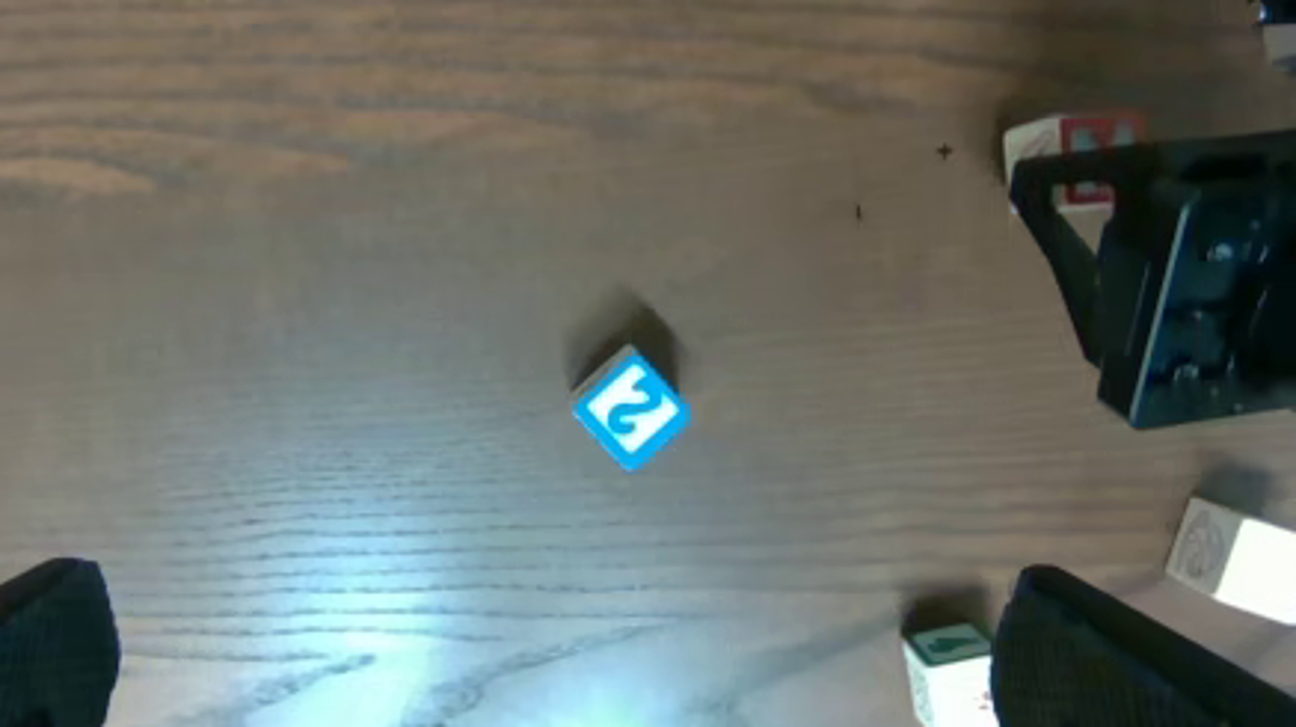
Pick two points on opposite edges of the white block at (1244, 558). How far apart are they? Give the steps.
Actual span ~ 3.1 cm
Opposite edges: (1228, 605), (1257, 521)
Apparent span = sqrt((1257 - 1228)**2 + (605 - 521)**2) = 89 px
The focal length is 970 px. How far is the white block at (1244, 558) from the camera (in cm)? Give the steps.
Distance from the camera = focal length * actual span / apparent span = 970 * 3.1 / 89 = 33.8 cm
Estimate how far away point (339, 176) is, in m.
0.352
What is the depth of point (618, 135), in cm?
35.2
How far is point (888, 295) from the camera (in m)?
0.354
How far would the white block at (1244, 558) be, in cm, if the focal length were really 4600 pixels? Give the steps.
Distance from the camera = focal length * actual span / apparent span = 4600 * 3.1 / 89 = 160.2 cm
